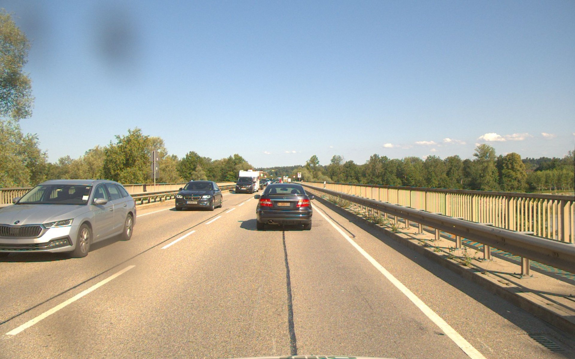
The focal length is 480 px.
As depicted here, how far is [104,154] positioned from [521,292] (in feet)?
155

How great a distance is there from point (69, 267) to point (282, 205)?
6.36m

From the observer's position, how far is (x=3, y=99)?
33.8 metres

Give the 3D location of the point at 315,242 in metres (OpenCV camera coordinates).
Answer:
(0.59, 1.61, 12.41)

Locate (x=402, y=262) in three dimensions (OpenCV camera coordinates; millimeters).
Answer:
(2112, 1574, 9262)

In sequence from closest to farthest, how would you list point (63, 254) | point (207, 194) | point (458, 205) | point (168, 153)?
point (63, 254)
point (458, 205)
point (207, 194)
point (168, 153)

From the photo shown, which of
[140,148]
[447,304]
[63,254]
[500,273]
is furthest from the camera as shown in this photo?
[140,148]

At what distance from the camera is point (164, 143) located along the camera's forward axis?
4657cm

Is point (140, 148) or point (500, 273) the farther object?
point (140, 148)

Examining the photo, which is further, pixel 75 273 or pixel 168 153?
pixel 168 153

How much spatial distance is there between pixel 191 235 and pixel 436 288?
858cm

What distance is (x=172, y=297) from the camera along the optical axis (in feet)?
21.4

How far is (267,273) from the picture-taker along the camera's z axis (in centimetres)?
829

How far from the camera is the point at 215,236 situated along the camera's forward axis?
13.7 meters

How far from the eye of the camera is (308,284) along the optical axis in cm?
727

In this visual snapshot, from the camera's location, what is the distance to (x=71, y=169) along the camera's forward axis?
4373 centimetres

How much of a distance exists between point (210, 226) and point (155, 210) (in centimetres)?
1029

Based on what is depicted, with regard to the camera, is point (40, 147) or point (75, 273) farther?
point (40, 147)

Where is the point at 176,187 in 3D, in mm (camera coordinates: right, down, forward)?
(-9536, 850, 39712)

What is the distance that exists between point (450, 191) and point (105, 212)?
28.8ft

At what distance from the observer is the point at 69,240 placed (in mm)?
9034

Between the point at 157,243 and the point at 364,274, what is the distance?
6146 mm

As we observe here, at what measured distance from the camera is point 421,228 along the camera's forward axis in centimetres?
1218
